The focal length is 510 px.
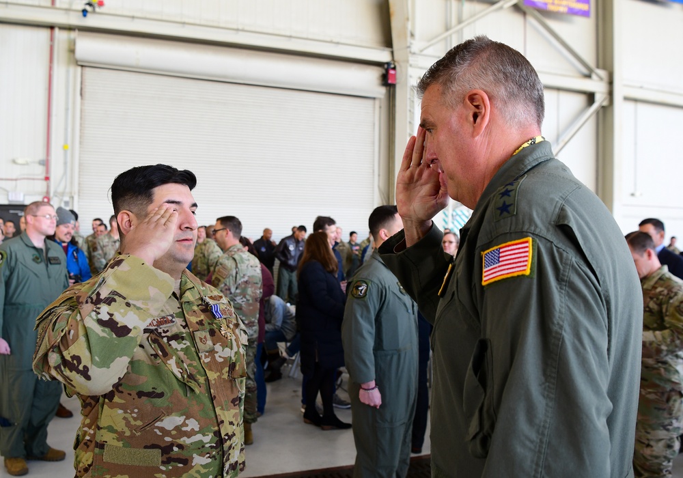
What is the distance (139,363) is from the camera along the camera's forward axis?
1.56 metres

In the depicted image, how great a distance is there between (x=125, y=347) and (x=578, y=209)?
1.18 metres

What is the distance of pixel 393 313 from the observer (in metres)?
3.12

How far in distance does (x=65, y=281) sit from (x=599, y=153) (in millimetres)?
11438

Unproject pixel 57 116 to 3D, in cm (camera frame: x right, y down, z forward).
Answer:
(-476, -205, 852)

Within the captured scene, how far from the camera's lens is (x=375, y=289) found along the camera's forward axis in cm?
309

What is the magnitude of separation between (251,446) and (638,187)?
11468 mm

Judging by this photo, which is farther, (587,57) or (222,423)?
(587,57)

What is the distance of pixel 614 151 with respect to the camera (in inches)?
449

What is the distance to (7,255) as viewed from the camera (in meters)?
3.71

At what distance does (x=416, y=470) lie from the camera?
3.64 metres

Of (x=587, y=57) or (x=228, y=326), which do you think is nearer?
(x=228, y=326)

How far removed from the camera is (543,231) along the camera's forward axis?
0.87 meters

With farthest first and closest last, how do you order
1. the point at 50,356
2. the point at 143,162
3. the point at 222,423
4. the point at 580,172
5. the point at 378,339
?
the point at 580,172, the point at 143,162, the point at 378,339, the point at 222,423, the point at 50,356

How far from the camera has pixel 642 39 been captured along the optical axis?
1209 cm

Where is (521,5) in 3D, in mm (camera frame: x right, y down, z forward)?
(3892, -5044, 11000)

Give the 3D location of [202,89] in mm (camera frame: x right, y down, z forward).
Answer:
(-2560, -2748, 9367)

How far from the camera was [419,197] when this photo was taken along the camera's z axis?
4.80ft

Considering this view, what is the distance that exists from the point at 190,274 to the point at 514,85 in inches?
55.6

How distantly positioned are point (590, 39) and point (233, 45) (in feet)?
26.9

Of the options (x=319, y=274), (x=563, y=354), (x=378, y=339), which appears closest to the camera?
(x=563, y=354)

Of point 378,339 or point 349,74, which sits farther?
point 349,74

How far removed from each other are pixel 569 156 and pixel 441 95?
38.1 feet
